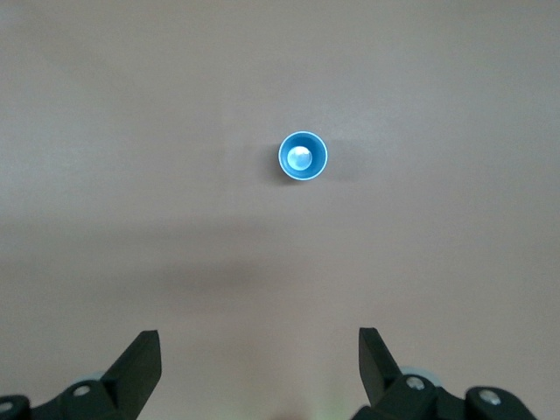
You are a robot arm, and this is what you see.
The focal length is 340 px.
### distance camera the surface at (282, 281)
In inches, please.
27.1 in

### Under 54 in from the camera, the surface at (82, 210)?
yes

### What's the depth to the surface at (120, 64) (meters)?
0.641 m

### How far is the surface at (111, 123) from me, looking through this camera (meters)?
0.656 m

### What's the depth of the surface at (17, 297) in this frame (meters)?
0.702 m

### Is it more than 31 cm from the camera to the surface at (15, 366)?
yes

